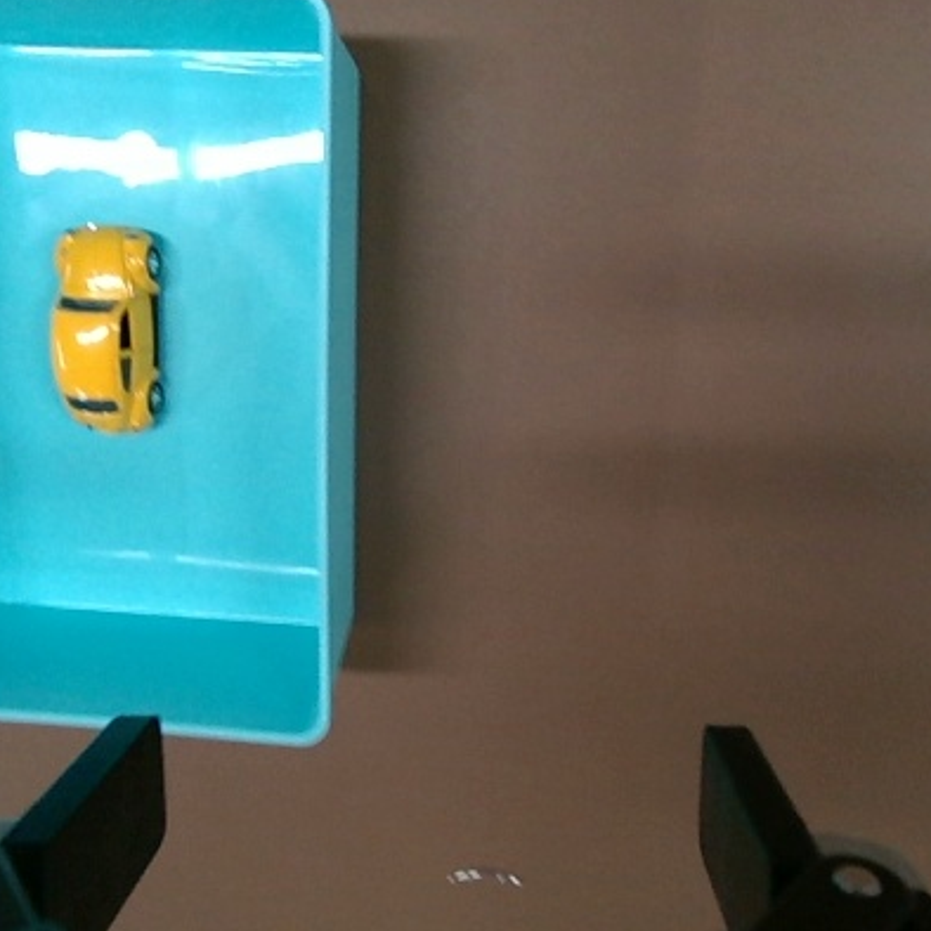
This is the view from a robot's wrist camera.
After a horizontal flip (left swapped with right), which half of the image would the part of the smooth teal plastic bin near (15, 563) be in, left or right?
right
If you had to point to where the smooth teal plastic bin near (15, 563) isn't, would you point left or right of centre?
right
